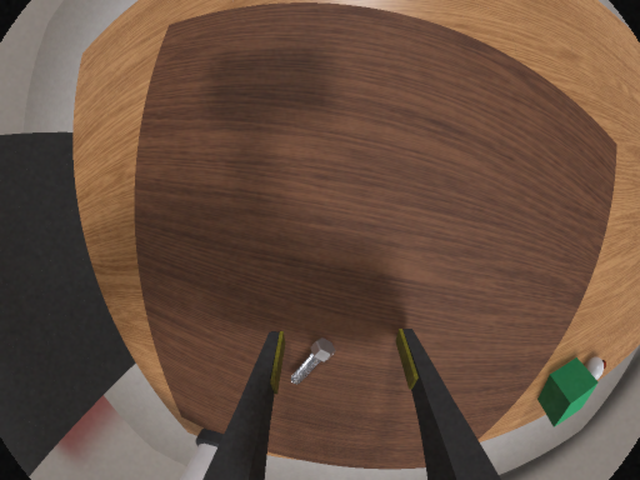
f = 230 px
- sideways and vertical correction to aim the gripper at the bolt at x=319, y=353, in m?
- 0.013m to the left; 0.010m down
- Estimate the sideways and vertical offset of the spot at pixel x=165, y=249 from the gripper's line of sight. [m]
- 0.120m to the left; 0.039m up
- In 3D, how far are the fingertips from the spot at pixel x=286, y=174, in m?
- Approx. 0.094m
